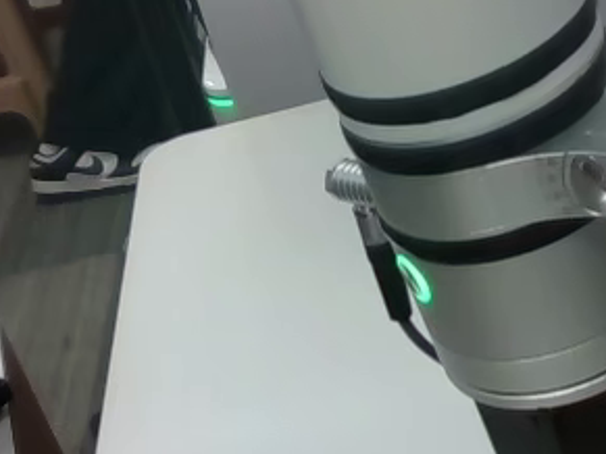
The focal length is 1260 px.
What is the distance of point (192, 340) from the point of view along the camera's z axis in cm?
58.6

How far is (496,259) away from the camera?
0.256 m

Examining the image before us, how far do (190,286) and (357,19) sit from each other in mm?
404

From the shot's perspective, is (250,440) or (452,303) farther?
(250,440)

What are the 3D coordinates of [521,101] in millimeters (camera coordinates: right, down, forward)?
(41, -23, 234)

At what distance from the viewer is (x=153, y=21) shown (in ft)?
3.899

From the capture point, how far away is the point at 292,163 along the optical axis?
2.287 ft

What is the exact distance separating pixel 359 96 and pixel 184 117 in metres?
1.018

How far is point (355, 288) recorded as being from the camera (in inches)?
23.06

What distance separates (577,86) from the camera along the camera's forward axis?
0.779ft

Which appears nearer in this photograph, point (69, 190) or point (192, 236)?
point (192, 236)

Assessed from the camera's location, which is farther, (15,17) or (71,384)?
(15,17)

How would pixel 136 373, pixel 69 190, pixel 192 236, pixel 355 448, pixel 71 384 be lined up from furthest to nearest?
1. pixel 69 190
2. pixel 71 384
3. pixel 192 236
4. pixel 136 373
5. pixel 355 448

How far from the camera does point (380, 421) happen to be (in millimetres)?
507

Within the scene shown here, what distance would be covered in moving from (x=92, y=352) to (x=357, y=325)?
1367 millimetres

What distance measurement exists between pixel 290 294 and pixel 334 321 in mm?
35

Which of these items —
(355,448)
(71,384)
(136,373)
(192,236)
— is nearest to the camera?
(355,448)

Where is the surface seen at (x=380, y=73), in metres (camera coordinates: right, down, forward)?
(0.014, -0.028, 0.235)

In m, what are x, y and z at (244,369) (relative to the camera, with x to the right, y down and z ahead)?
(-0.026, 0.063, 0.557)

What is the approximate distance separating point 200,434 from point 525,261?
29.9 centimetres

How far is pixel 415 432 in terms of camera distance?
0.496 m

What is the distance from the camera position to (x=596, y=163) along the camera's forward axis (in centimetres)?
23.2

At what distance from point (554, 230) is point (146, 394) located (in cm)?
33.9
